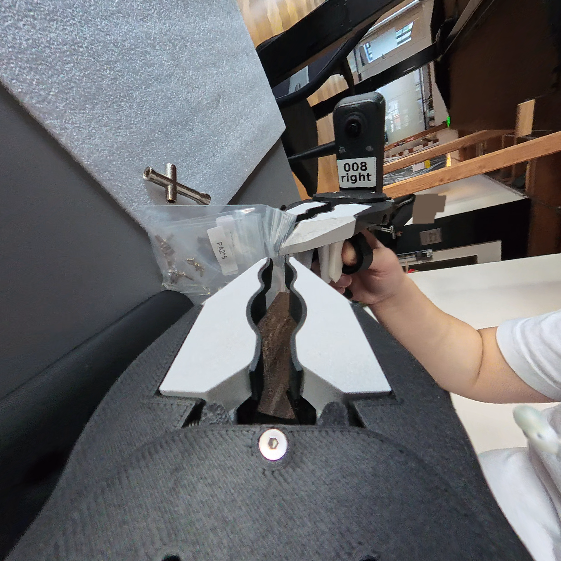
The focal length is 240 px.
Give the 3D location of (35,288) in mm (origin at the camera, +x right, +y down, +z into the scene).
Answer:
(-104, 3, 100)

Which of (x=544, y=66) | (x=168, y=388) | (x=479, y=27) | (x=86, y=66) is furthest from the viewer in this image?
(x=479, y=27)

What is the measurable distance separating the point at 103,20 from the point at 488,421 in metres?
2.619

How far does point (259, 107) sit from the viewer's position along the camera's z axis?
29.1 cm

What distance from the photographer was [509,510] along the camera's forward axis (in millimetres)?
209

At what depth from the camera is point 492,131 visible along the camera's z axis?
4104mm

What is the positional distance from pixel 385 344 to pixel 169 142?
18.8 centimetres

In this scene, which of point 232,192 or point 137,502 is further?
point 232,192

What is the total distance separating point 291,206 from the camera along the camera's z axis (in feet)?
0.709

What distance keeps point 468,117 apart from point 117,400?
1438 millimetres

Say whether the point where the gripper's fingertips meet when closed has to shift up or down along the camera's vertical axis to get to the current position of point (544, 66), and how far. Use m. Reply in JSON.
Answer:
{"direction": "up", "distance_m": 0.408}

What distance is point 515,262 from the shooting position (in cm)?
314.2

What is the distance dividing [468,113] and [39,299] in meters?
1.436

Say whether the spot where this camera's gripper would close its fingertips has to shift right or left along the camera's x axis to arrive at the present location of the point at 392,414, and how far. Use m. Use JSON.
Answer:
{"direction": "right", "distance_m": 0.029}

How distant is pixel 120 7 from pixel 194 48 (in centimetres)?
6.7

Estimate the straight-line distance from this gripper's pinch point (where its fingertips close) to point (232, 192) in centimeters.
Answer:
10.7

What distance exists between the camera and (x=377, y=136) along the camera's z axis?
0.706 ft

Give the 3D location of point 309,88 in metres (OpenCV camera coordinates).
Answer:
(0.100, -0.655, 0.805)

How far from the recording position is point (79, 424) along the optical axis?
92 millimetres

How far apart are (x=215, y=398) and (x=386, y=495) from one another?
4.3 cm

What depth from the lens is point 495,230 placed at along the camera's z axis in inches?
196.24

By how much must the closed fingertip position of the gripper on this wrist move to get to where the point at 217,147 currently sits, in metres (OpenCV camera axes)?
(-0.056, -0.105, 0.058)

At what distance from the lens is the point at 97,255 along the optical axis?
0.399ft

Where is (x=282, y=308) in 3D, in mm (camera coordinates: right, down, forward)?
(13, 194, 1638)

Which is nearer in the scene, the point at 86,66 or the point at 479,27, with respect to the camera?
the point at 86,66

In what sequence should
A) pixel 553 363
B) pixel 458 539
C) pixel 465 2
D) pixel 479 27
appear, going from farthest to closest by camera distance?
pixel 465 2 > pixel 479 27 > pixel 553 363 > pixel 458 539

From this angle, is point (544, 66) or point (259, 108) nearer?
point (259, 108)
